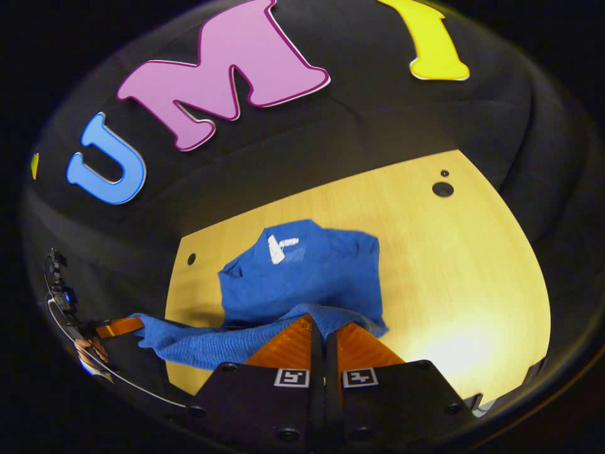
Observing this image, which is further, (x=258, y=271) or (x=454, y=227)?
(x=258, y=271)

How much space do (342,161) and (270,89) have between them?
27.0 cm

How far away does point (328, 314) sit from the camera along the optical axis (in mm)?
130

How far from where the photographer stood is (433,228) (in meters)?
0.36

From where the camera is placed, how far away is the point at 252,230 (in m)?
0.60

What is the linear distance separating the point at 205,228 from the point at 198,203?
19.8 centimetres

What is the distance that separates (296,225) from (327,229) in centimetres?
8.5

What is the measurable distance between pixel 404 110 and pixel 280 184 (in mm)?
381

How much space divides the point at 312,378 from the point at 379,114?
1.487ft

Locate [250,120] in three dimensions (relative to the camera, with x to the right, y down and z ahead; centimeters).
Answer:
(-10.2, -23.1, 32.8)

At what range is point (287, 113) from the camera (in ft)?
1.06

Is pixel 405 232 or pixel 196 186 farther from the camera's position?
pixel 196 186

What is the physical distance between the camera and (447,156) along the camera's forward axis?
44.6 centimetres

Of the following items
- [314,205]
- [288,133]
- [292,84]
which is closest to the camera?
[292,84]

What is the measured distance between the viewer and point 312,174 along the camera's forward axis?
0.51 m

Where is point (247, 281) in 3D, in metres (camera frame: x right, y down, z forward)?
(-0.139, 0.155, 0.478)

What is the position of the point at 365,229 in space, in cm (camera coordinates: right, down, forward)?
(14.3, 0.5, 44.0)

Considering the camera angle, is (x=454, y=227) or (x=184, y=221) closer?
(x=454, y=227)

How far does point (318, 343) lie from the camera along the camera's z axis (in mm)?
94

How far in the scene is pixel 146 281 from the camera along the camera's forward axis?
74.8cm

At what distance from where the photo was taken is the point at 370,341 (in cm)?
9.1

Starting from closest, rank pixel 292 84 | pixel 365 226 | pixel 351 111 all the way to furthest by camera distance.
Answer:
1. pixel 292 84
2. pixel 351 111
3. pixel 365 226

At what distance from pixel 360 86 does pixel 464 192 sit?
0.36 meters
